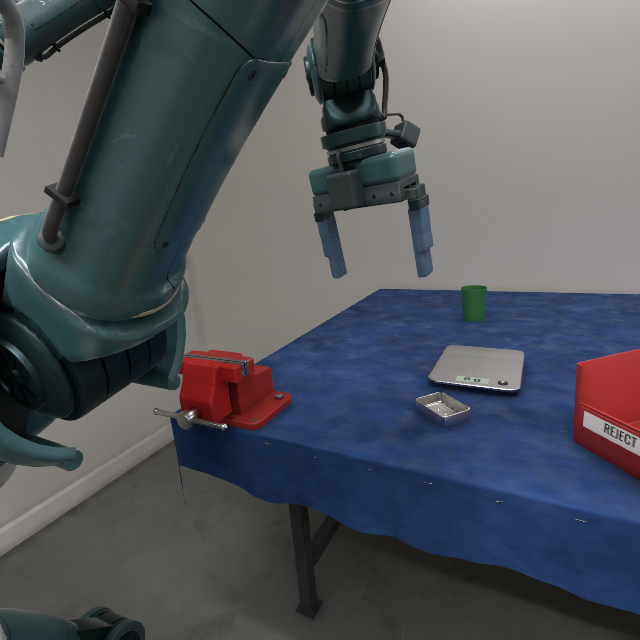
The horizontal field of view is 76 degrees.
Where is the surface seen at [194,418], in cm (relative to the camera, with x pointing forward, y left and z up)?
(66.9, 20.5, -16.1)

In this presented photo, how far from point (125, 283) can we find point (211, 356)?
537 mm

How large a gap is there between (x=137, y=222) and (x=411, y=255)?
1636mm

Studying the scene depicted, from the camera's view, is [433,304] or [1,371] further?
[433,304]

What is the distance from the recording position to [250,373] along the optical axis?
70.5 centimetres

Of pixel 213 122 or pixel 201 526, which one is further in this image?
pixel 201 526

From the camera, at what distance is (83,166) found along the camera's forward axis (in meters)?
0.18

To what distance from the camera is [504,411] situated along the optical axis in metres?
0.71

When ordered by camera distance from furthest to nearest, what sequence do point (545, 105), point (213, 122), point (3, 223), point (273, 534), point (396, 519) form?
point (273, 534), point (545, 105), point (396, 519), point (3, 223), point (213, 122)

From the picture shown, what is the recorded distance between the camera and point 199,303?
2394 millimetres

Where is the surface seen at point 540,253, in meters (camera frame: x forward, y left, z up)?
(1.511, -0.813, 0.245)

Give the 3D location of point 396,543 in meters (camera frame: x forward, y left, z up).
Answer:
(1.477, -0.276, -0.805)

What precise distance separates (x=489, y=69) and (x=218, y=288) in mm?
1605

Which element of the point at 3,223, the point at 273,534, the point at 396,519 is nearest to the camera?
the point at 3,223

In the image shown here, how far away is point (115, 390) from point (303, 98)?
5.882 feet

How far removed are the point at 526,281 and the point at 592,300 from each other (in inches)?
9.81

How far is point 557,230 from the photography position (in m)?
1.47

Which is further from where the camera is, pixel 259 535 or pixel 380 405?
pixel 259 535

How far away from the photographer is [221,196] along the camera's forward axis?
2.11 metres

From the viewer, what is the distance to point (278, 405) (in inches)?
30.31

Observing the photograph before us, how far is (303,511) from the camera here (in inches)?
45.53

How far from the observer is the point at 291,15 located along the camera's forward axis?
5.74 inches

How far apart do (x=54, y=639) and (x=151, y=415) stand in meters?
1.63
